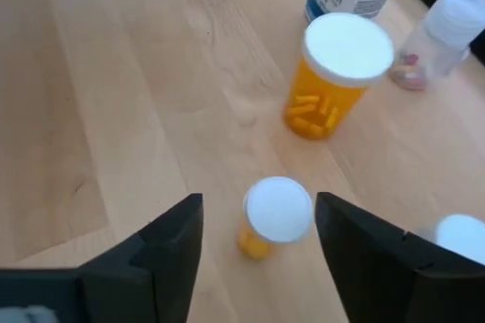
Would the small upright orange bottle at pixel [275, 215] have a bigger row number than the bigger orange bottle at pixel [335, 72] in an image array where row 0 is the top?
yes

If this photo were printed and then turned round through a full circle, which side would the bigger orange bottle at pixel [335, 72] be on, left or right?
right

